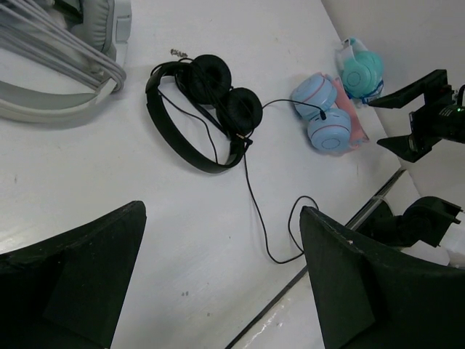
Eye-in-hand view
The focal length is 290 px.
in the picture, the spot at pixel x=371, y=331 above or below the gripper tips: below
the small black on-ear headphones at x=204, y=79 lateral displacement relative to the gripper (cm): 3 left
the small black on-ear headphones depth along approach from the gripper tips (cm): 27
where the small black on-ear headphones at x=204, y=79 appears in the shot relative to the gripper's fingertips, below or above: above
